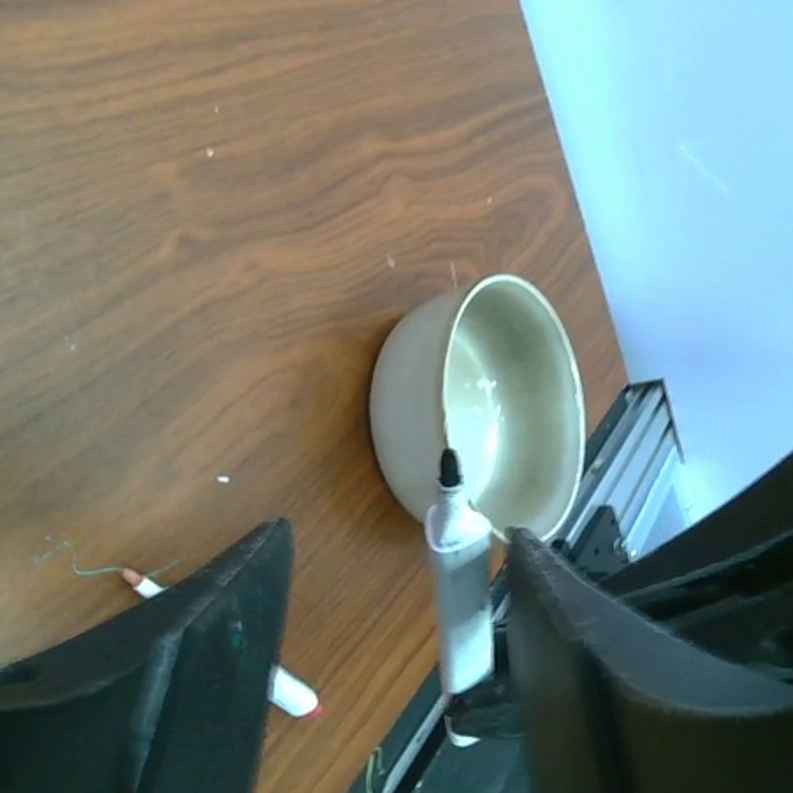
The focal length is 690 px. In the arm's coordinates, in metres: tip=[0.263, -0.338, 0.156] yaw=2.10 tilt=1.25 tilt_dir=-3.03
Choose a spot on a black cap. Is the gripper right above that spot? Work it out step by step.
Black cap: at (451, 470)
Going straight down, the gripper lands at: (395, 540)
Error right in the image ~ -0.009 m (measured in the arm's xy plane; from this camera angle, the point appears right of the landing spot)
Error up in the image ~ 0.012 m
Image right, in the arm's axes = (cos(yaw), sin(yaw)) = (cos(2.10), sin(2.10)) = (-0.505, 0.863)
Image up, in the arm's axes = (-sin(yaw), cos(yaw)) = (-0.863, -0.505)
Move = error right * image right + error up * image up = -0.009 * (-0.505, 0.863) + 0.012 * (-0.863, -0.505) = (-0.006, -0.014) m
Target = tip + move = (0.263, -0.338) + (-0.006, -0.014) = (0.257, -0.352) m
Distance to move = sqrt((-0.006)**2 + (-0.014)**2) = 0.015 m
Lined up (within 0.02 m)? 0.015 < 0.02, so yes
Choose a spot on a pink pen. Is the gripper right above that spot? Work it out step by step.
Pink pen: at (291, 695)
Going straight down, the gripper lands at: (395, 540)
Error right in the image ~ 0.091 m (measured in the arm's xy plane; from this camera angle, the point appears left of the landing spot)
Error up in the image ~ -0.058 m
Image right, in the arm's axes = (cos(yaw), sin(yaw)) = (cos(2.10), sin(2.10)) = (-0.505, 0.863)
Image up, in the arm's axes = (-sin(yaw), cos(yaw)) = (-0.863, -0.505)
Move = error right * image right + error up * image up = 0.091 * (-0.505, 0.863) + (-0.058) * (-0.863, -0.505) = (0.004, 0.108) m
Target = tip + move = (0.263, -0.338) + (0.004, 0.108) = (0.267, -0.230) m
Distance to move = sqrt(0.004**2 + 0.108**2) = 0.108 m
Lined up (within 0.02 m)? 0.108 >= 0.02, so no
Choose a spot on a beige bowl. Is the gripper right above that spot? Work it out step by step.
Beige bowl: at (475, 378)
Going straight down, the gripper lands at: (395, 540)
Error right in the image ~ 0.223 m
Error up in the image ~ 0.112 m
Image right, in the arm's axes = (cos(yaw), sin(yaw)) = (cos(2.10), sin(2.10)) = (-0.505, 0.863)
Image up, in the arm's axes = (-sin(yaw), cos(yaw)) = (-0.863, -0.505)
Move = error right * image right + error up * image up = 0.223 * (-0.505, 0.863) + 0.112 * (-0.863, -0.505) = (-0.209, 0.136) m
Target = tip + move = (0.263, -0.338) + (-0.209, 0.136) = (0.054, -0.202) m
Distance to move = sqrt((-0.209)**2 + 0.136**2) = 0.249 m
Lined up (within 0.02 m)? 0.249 >= 0.02, so no
